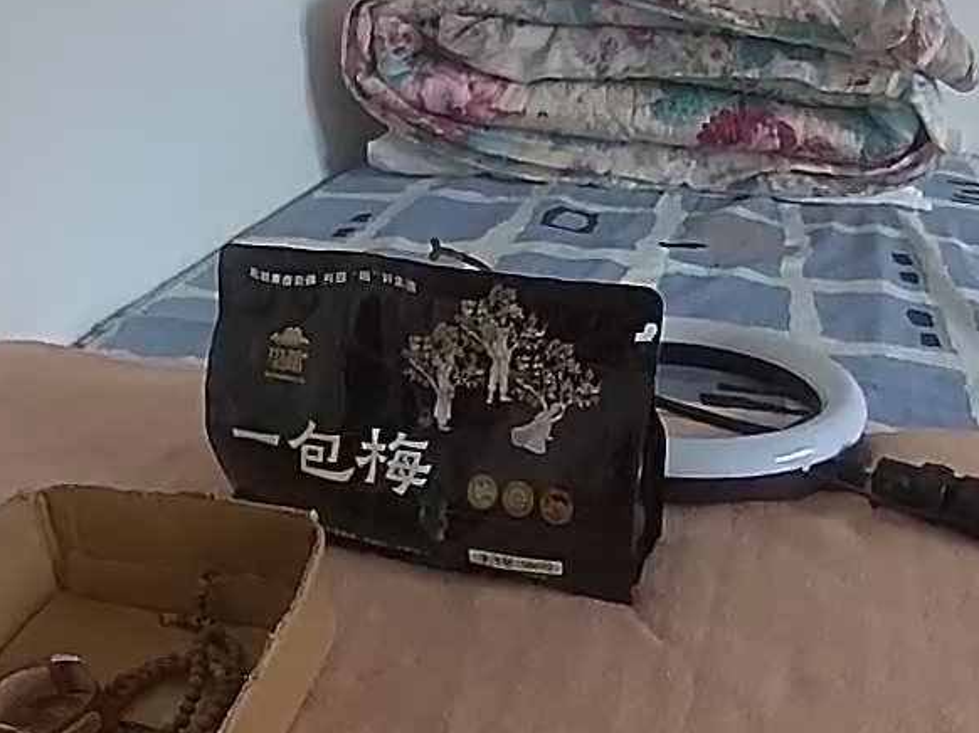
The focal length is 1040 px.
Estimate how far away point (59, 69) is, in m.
0.752
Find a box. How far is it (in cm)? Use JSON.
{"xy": [96, 572], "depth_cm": 48.6}
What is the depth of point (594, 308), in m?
0.464
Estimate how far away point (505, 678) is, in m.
0.452
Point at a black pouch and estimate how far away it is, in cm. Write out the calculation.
Position in the image: (451, 412)
Edge pixels: (418, 559), (455, 267)
Size in the image = √((455 - 418)² + (559 - 267)²) = 294 px
Real size ≈ 14.6 cm
Distance = focal length · real size / size in the image = 1040 · 14.6 / 294 = 51.6 cm
